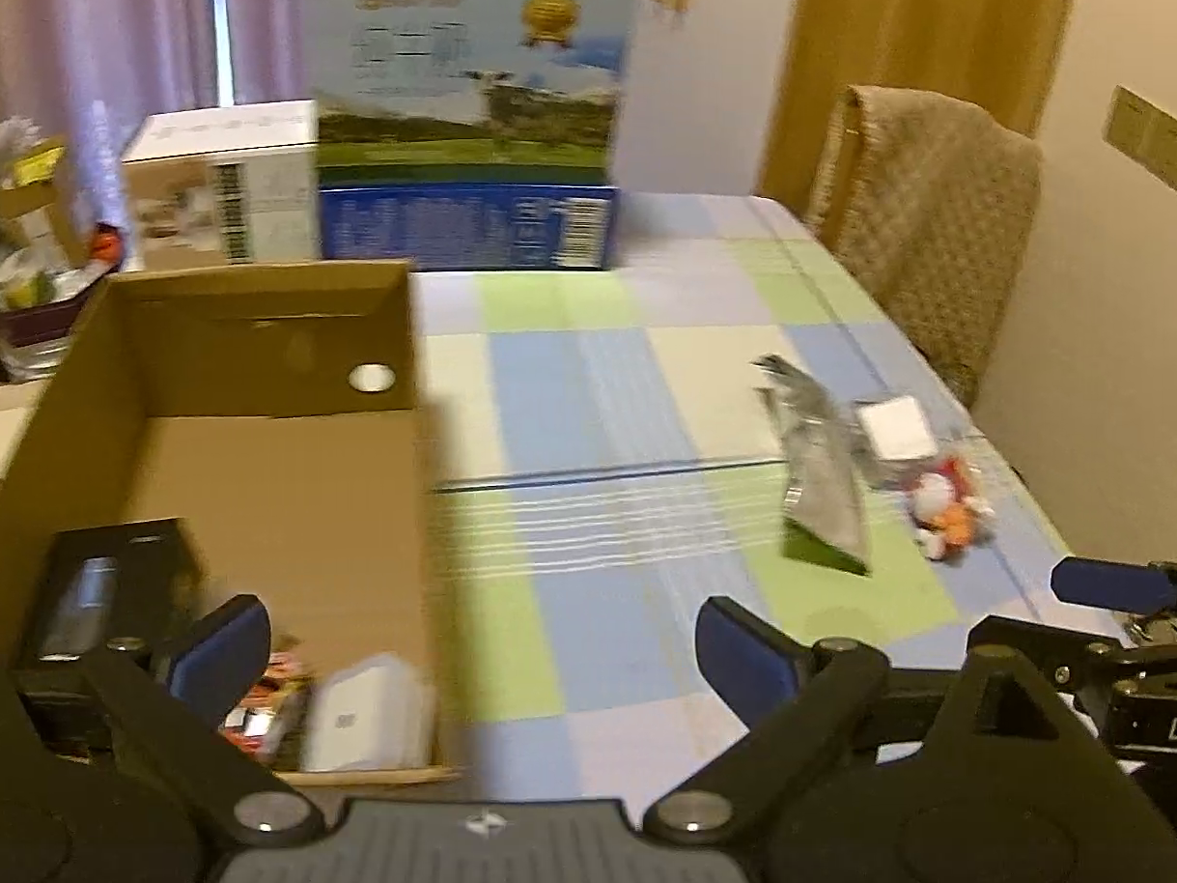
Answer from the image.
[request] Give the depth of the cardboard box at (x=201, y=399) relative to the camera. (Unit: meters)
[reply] Somewhere near 0.505 meters.
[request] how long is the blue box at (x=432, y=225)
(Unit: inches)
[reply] That's around 10.9 inches.
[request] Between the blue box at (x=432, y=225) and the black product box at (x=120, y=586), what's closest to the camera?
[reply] The black product box.
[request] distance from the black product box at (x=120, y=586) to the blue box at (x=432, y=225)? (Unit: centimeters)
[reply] 44.7 centimeters
